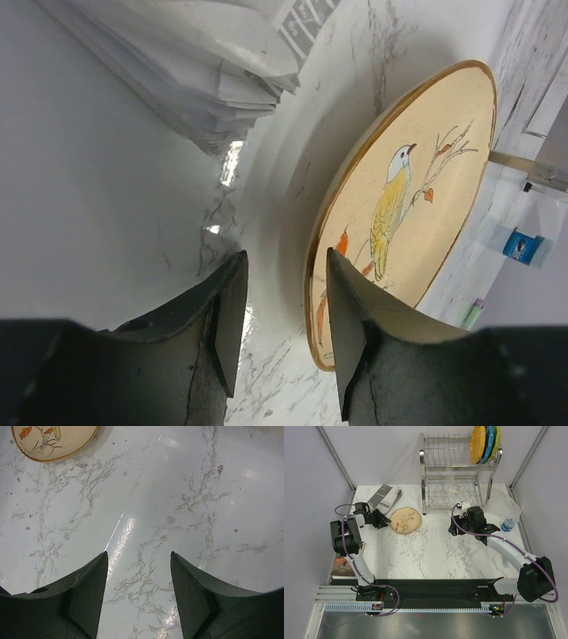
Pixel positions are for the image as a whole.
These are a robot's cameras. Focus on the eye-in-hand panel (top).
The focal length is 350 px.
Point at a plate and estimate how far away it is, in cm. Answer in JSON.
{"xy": [417, 186], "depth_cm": 21.3}
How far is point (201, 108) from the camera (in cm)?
8.2
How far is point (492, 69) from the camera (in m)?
0.268
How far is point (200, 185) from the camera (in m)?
0.121
